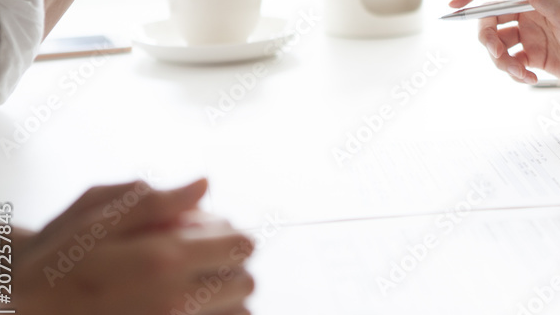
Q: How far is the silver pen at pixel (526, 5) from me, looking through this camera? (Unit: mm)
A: 1119 mm
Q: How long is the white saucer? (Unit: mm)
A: 131 mm
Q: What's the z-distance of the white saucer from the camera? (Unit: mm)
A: 1206 mm
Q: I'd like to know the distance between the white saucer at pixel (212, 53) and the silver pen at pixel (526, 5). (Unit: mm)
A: 281 mm
